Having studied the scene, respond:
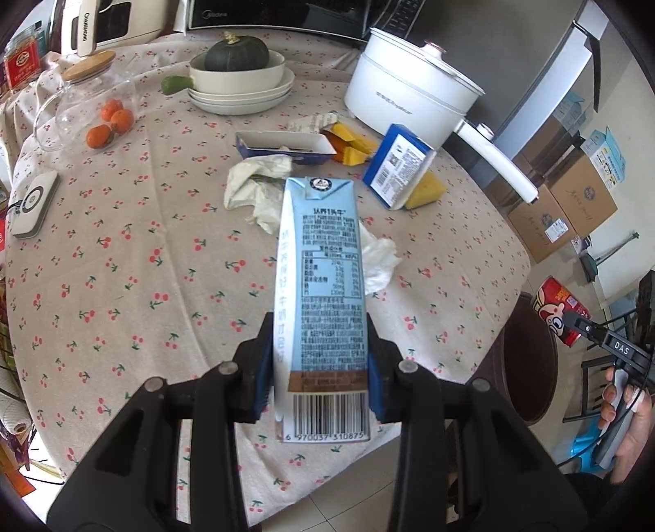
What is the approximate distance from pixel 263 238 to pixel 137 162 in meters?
0.196

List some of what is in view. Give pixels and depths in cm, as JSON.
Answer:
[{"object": "white pot", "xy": [414, 91], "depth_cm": 30.2}, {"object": "blue box", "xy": [399, 165], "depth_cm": 25.8}, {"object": "squash", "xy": [238, 67], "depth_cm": 26.9}, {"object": "light blue milk carton", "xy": [321, 282], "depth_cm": 10.5}, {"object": "blue tray", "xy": [285, 145], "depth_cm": 23.5}, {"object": "cherry-print tablecloth", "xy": [123, 265], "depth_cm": 18.1}]

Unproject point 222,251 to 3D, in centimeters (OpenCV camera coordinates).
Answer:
(-8.7, -0.5, 22.0)

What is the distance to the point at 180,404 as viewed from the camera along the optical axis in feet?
0.212

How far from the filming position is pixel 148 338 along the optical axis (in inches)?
6.40

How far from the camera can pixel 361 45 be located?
0.434 metres

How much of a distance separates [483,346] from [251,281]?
0.265m

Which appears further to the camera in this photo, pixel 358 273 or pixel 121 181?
pixel 121 181

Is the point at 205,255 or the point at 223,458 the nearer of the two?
the point at 223,458

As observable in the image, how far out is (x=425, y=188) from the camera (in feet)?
0.993

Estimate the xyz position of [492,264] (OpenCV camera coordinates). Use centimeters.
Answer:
(27.0, 1.1, 31.8)

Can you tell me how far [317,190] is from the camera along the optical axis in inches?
4.81

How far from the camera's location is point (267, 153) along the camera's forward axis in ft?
0.753

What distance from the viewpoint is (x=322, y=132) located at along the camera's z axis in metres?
0.277

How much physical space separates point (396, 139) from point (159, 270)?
0.275 metres

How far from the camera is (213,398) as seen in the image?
6.3cm

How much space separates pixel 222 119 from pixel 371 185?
0.236 meters

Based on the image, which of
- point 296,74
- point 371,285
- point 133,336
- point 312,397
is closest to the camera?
point 312,397
